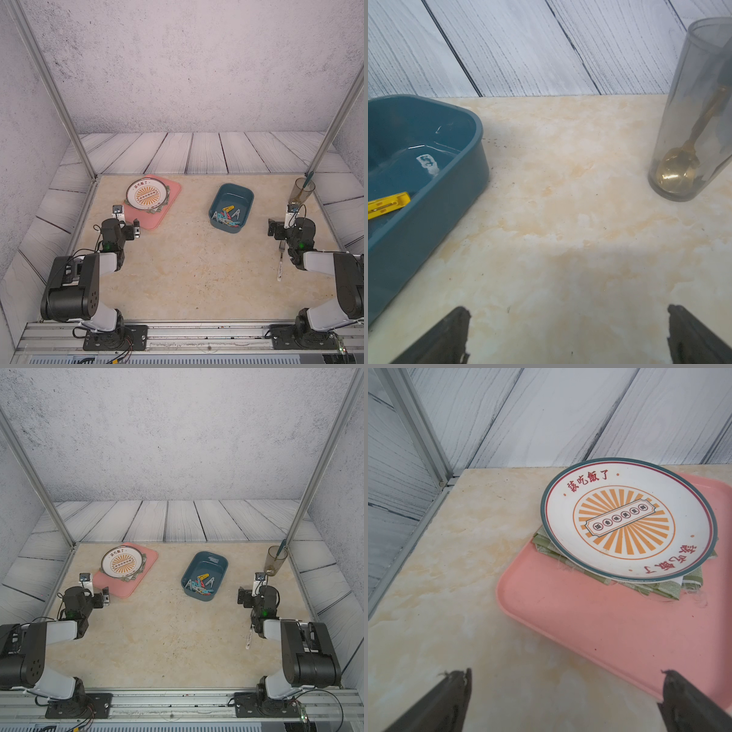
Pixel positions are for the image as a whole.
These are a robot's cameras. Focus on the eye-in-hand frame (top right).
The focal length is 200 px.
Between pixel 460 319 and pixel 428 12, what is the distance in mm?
404

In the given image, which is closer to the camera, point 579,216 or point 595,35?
point 579,216

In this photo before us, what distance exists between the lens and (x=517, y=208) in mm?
225

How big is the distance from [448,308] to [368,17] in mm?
415

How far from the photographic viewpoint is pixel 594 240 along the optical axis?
193mm

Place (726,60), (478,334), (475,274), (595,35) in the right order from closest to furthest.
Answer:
(726,60), (478,334), (475,274), (595,35)

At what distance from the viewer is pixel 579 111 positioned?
33.3 centimetres

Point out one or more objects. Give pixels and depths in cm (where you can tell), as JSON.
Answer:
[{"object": "storage box", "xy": [425, 226], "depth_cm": 18.0}, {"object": "clear cup", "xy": [724, 110]}, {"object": "yellow clothespin", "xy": [373, 208], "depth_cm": 22.9}]

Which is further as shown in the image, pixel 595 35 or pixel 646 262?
pixel 595 35

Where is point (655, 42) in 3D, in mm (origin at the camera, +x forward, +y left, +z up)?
(320, -170, 208)

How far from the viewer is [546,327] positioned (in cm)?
15.3

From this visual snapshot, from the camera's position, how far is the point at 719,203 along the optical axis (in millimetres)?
206

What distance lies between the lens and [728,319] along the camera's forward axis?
0.142 metres

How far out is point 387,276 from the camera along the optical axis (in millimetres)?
163

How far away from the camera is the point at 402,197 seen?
0.793 ft

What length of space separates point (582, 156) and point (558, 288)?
15.5cm

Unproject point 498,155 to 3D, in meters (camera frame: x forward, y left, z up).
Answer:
(0.280, 0.066, 0.031)

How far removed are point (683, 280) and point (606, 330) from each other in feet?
0.258
